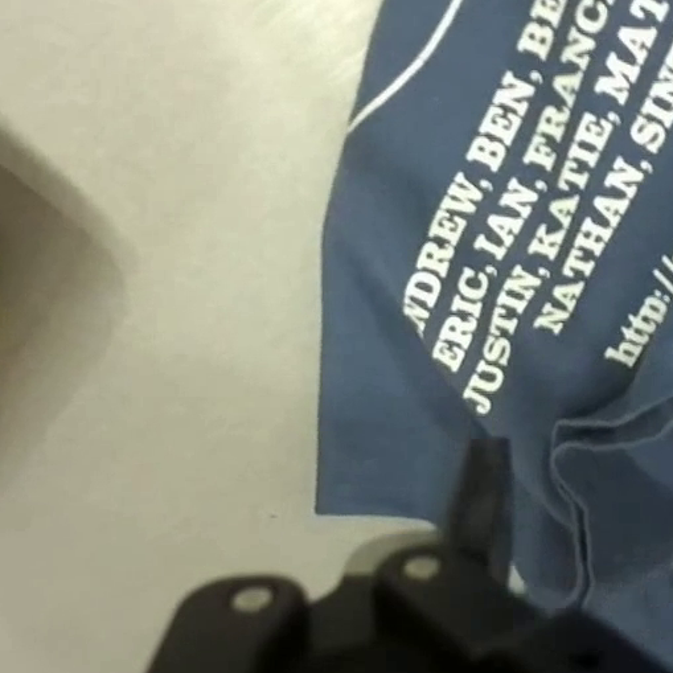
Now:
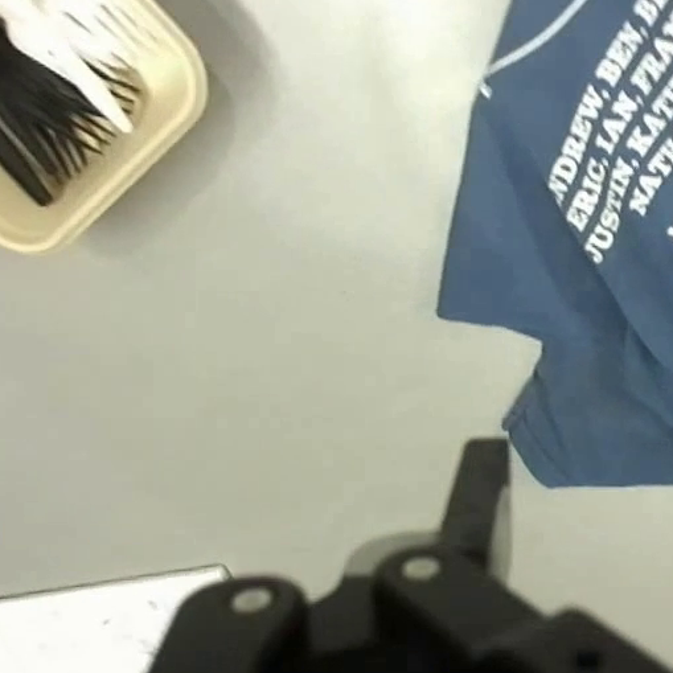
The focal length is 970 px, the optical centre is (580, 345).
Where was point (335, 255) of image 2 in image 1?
[244, 470]
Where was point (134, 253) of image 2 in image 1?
out of view
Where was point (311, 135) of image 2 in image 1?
[172, 321]
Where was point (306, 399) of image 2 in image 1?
hidden
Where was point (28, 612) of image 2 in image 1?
out of view
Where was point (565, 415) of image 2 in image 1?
hidden
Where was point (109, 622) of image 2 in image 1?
out of view
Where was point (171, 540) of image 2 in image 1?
out of view
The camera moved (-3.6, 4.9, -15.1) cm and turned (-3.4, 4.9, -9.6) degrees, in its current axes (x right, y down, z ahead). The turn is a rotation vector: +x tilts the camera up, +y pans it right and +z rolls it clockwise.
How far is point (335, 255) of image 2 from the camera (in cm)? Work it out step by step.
Same point in image 1: (244, 470)
Lens distortion: small
Without the rotation = (244, 470) rotated by (3.4, -4.9, 9.6) degrees = (138, 349)
Parallax in x = 138 - 335 = -197 px
Pixels from centre = 138 - 580 = -442 px
Depth = (focal length * move right - pixels from centre * move ahead) / parallax = (970 * (-3.6) - (-442) * (-15.1)) / (-197) = (-3492 - 6674.2) / (-197) = -10166.2 / (-197) = 51.6 cm
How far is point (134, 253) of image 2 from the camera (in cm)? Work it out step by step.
Same point in image 1: out of view, so can't triangulate
Estimated depth ≈ 52.1 cm
